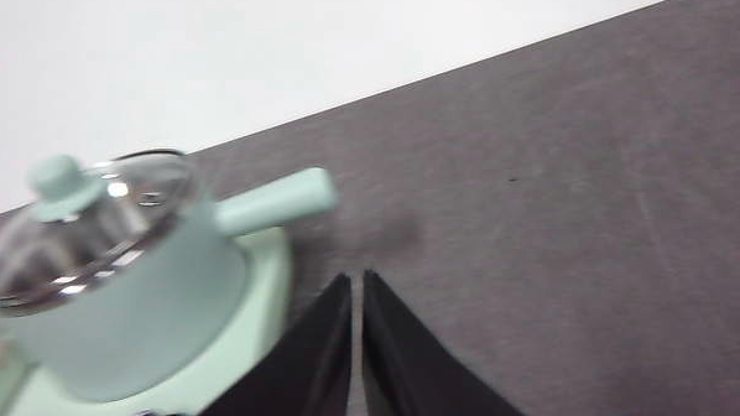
Along the approach vector, what's the offset from the TCP to the steamer located at (123, 285)?
=> Around 169 mm
From the wrist camera view, is the steamer located at (123, 285) on the gripper's left side? True or false?
=> True
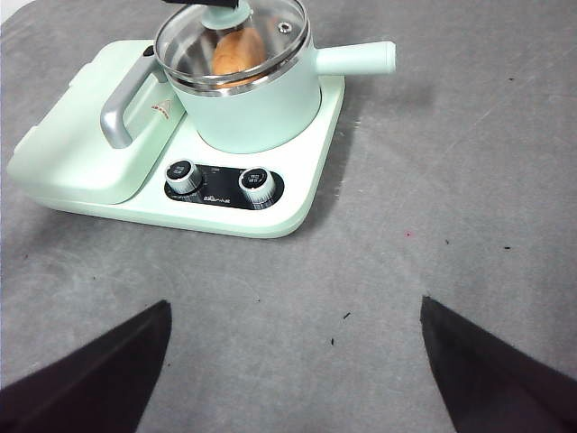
Along the approach vector, what's the offset from the TCP to the orange-brown potato located at (239, 53)?
=> Around 339 mm
From the wrist camera view, is the orange-brown potato located at (239, 53) on the gripper's left side? True or false?
=> True
